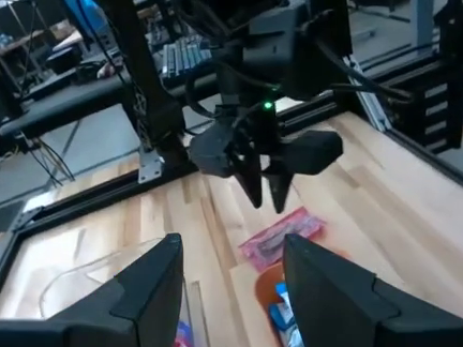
The alignment correction needed for the red candy packet in the gripper frame is 2.7 inches to the right and 7.3 inches down.
Counting only the direction the gripper points, the red candy packet is ahead of the jaw tips by 12.6 inches.
